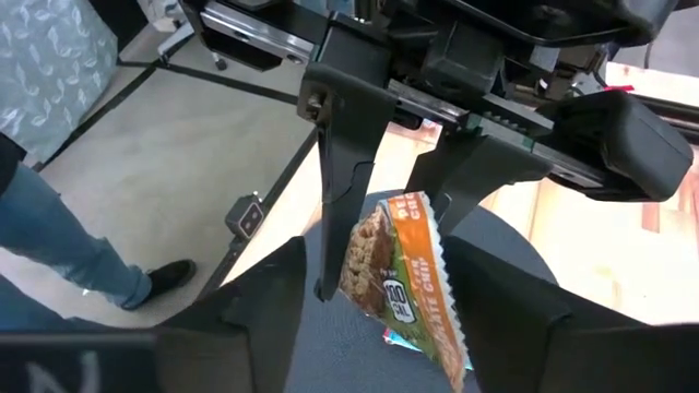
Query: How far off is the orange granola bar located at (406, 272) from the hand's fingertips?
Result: roughly 3.0 centimetres
